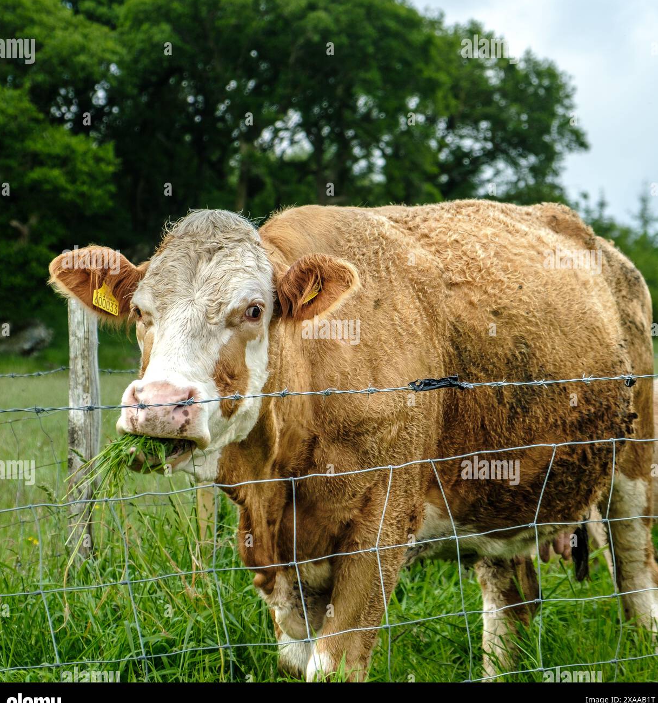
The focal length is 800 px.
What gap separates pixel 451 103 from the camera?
35.0 m

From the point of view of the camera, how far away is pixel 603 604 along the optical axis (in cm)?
499

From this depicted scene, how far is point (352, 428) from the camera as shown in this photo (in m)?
3.54

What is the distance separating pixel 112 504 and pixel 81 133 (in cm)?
2540

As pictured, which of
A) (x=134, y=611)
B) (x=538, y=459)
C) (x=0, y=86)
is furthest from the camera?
(x=0, y=86)

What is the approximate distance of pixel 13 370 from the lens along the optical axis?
17.6m

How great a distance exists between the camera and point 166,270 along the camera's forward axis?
326 cm

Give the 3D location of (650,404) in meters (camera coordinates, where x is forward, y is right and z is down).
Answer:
(5.60, 2.25, 0.37)

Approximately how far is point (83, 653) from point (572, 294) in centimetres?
333

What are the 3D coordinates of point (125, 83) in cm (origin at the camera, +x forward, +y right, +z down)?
(2628, -666, -876)

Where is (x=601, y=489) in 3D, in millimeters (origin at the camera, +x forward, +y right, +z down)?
(4953, 1684, 852)

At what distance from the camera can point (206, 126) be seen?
2974 centimetres

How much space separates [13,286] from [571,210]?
21.1 meters

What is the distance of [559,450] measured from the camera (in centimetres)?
452

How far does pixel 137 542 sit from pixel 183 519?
0.35 metres

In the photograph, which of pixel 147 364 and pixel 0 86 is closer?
pixel 147 364

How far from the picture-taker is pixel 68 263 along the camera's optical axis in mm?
3626

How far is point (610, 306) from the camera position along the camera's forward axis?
5212 mm

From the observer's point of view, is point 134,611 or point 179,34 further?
point 179,34

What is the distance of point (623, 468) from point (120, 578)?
3.25 metres

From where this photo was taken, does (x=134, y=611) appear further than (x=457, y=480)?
No

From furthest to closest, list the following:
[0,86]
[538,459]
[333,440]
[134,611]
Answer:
[0,86] > [538,459] > [333,440] > [134,611]
